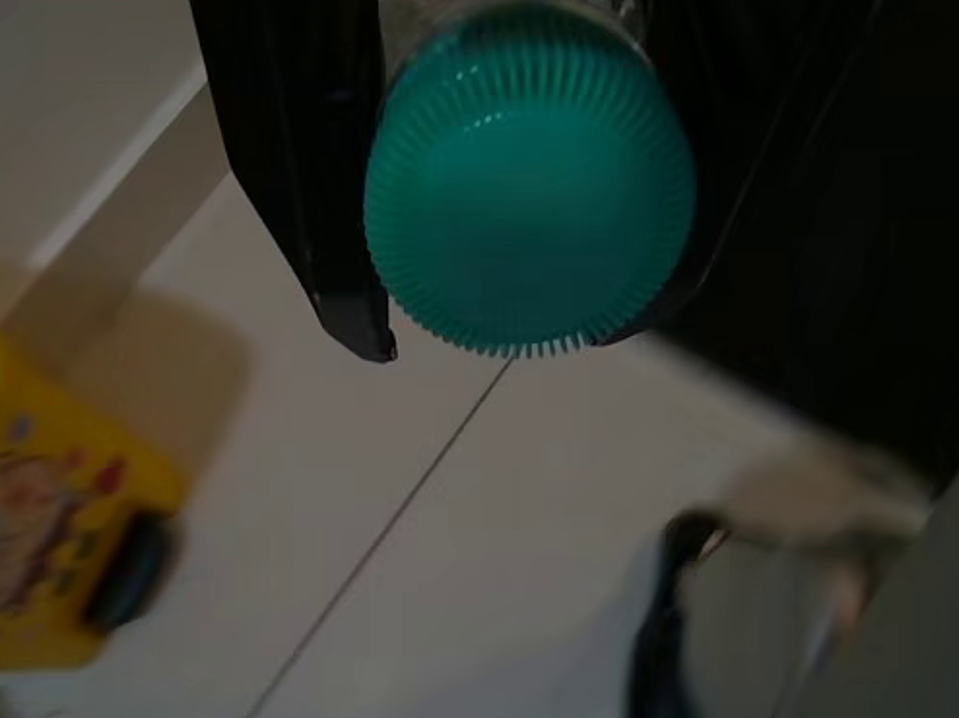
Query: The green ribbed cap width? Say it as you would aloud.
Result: one inch
